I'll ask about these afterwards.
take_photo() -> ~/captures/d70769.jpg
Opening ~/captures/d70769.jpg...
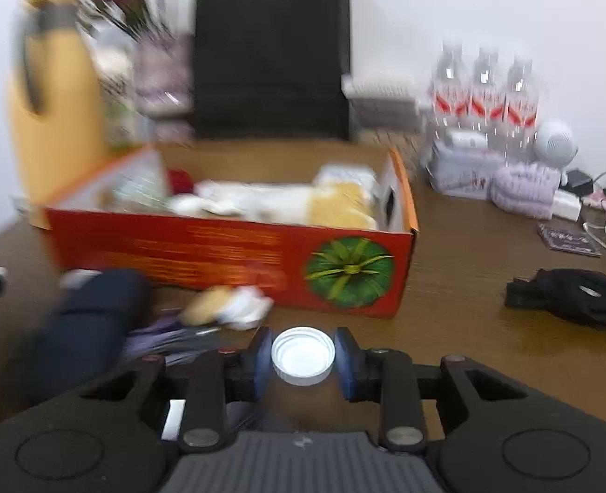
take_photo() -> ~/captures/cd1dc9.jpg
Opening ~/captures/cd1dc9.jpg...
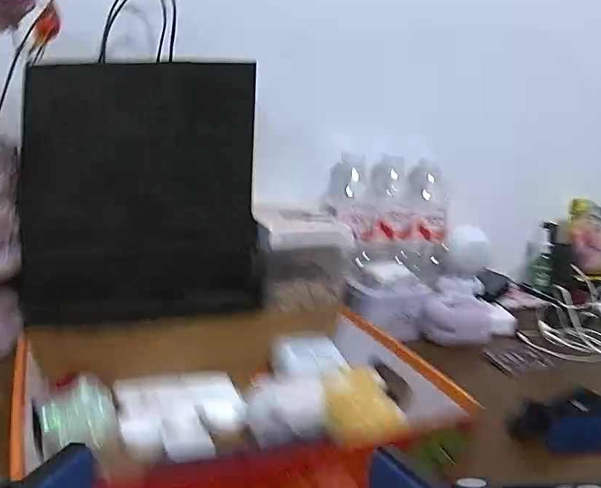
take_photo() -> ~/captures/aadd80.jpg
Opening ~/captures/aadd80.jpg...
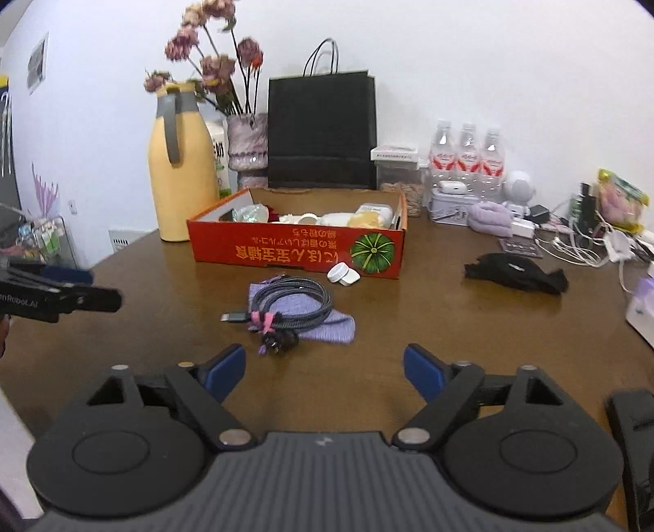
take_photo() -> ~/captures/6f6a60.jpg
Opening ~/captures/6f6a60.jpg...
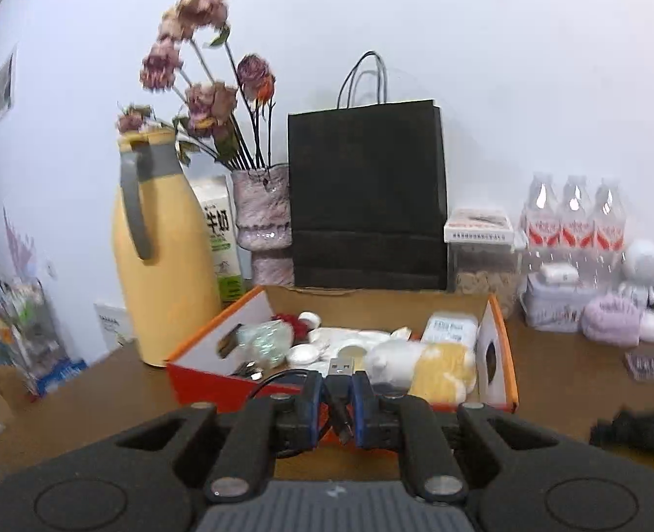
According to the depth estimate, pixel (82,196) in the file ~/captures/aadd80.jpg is 113.3 centimeters from the camera.
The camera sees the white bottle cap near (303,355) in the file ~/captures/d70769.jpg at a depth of 12.6 centimeters.
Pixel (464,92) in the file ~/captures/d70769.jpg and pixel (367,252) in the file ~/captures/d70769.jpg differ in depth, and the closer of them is pixel (367,252) in the file ~/captures/d70769.jpg.
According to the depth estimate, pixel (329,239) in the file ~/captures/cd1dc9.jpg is 60.8 centimeters from the camera.
